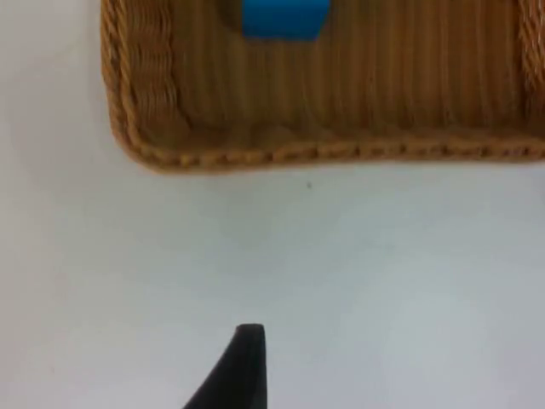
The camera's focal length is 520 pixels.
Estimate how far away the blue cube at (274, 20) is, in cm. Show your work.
Real size ≈ 5.0 cm
Edges: (242, 20), (325, 20)
Apparent size = 325 - 242 = 83 px
Distance = focal length × real size / apparent size = 520 × 5.0 / 83 = 31.3 cm
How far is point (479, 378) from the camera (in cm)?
36.0
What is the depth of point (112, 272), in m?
0.358
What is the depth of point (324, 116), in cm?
35.4
